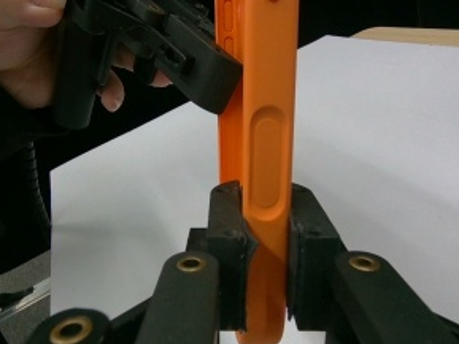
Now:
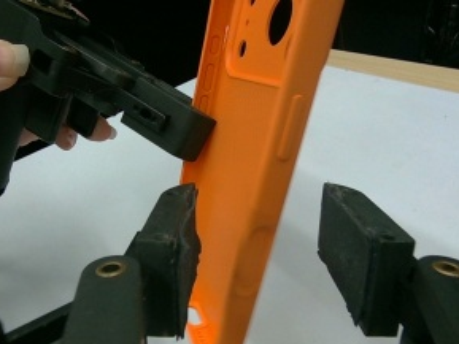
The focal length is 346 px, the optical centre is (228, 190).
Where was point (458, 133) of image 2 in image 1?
out of view
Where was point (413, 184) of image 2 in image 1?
out of view
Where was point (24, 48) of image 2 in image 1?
out of view
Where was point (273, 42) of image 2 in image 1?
out of view
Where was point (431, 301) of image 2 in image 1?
on the gripper
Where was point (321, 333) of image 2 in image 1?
hidden
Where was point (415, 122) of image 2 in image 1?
out of view
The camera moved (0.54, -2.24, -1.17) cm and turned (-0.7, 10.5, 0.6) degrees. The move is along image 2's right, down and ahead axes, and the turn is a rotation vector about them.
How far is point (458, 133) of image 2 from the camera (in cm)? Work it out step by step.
Match in image 1: out of view, so can't triangulate
Depth ≈ 31.2 cm
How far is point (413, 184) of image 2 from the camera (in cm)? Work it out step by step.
Match in image 1: out of view, so can't triangulate
Depth ≈ 27.6 cm
